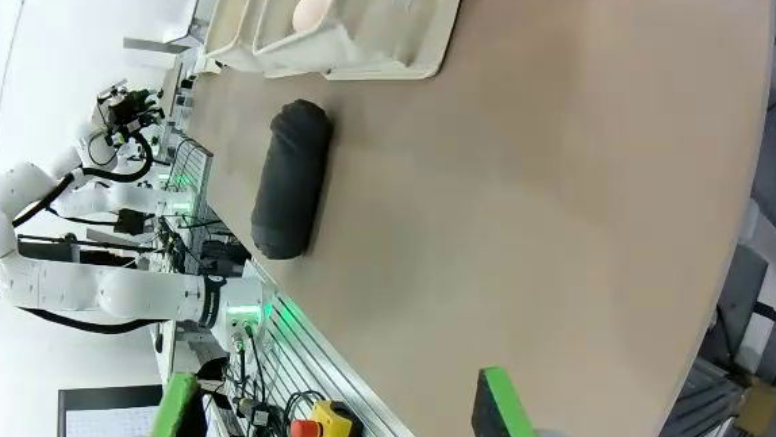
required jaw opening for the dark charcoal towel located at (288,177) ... 8 cm.
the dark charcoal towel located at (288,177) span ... 21 cm.
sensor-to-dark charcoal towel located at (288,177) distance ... 62 cm.
